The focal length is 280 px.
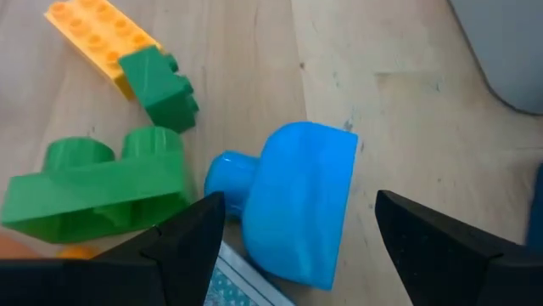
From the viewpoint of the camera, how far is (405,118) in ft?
0.527

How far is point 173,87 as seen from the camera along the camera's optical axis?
123mm

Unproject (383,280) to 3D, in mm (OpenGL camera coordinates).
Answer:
(50, -57, -124)

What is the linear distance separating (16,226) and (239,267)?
3.18 inches

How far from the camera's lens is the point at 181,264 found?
68 millimetres

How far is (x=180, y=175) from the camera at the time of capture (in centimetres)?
10.6

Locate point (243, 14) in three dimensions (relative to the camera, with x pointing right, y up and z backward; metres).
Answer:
(-0.020, 0.095, -0.187)

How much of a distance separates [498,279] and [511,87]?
156 millimetres

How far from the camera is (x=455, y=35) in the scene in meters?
0.192

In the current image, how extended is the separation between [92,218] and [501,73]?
23.0 cm

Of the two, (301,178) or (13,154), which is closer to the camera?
(301,178)

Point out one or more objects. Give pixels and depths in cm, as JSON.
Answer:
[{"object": "small green brick", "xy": [162, 89], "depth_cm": 12.2}, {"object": "blue brick", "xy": [298, 208], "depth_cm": 10.2}]

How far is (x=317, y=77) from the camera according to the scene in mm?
169

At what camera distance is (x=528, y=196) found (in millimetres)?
145

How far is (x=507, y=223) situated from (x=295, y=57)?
0.483 ft

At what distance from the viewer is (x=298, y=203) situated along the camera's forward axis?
10.3 centimetres

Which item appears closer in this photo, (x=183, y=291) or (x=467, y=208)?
(x=183, y=291)

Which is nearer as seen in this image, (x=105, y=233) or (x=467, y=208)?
(x=105, y=233)
